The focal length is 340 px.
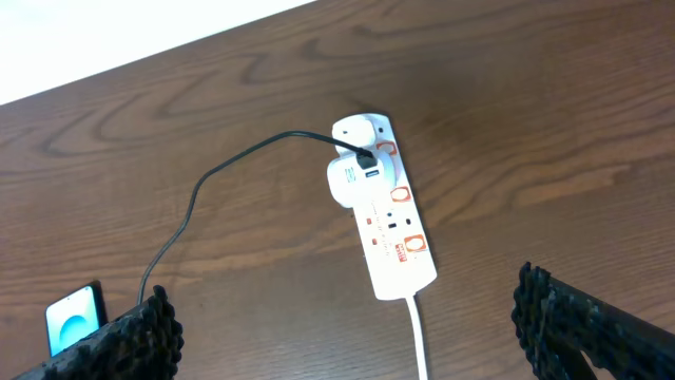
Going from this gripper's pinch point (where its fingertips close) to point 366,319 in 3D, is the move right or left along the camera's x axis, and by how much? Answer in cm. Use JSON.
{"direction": "right", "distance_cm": 3.4}

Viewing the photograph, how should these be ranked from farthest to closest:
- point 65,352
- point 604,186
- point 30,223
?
point 30,223 > point 604,186 > point 65,352

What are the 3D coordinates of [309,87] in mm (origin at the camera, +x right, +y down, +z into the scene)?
(-33, -134, 451)

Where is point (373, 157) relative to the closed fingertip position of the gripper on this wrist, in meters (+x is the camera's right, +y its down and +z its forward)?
(0.039, -0.065, 0.240)

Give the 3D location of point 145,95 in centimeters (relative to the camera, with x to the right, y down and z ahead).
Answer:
(-28.0, -13.7, 50.2)

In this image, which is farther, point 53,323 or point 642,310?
point 53,323

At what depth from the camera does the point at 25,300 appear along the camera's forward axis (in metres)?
0.449

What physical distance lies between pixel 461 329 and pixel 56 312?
48.5cm

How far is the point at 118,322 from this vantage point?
7.6cm

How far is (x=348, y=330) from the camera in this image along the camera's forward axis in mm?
362

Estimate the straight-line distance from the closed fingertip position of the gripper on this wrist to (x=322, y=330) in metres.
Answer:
0.297

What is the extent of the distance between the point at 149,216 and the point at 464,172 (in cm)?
39.7

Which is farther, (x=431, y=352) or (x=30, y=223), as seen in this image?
(x=30, y=223)

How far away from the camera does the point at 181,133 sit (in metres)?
0.471

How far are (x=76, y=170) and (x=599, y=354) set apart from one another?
0.603 m

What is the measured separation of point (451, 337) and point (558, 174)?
20.5 centimetres

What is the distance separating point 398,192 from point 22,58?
0.562 meters

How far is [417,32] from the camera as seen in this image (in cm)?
44.2

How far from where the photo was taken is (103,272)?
438 millimetres

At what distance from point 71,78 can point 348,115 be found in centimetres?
45.6

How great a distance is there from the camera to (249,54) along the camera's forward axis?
485mm

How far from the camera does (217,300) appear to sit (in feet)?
1.308

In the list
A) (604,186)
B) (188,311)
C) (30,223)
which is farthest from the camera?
(30,223)

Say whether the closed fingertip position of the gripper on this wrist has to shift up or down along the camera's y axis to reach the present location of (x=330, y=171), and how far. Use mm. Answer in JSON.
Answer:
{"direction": "up", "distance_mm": 52}

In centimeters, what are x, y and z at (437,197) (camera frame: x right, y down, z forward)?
(11.5, 1.1, 38.2)

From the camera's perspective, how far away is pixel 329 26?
471 millimetres

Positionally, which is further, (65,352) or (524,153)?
(524,153)
